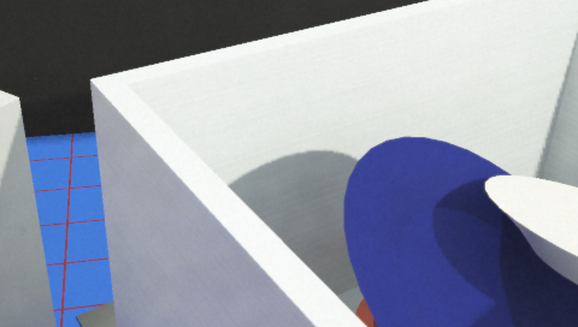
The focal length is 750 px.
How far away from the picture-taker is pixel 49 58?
99.5 cm

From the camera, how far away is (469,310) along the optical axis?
364mm

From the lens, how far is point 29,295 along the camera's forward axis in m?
0.484

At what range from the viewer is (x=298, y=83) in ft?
1.430

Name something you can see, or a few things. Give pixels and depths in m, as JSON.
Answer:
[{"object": "plate", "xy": [478, 290], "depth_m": 0.377}]

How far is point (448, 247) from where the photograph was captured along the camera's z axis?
1.269ft

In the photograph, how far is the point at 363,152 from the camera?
1.640ft

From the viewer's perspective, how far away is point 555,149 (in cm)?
63.2

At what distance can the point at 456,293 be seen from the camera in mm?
367
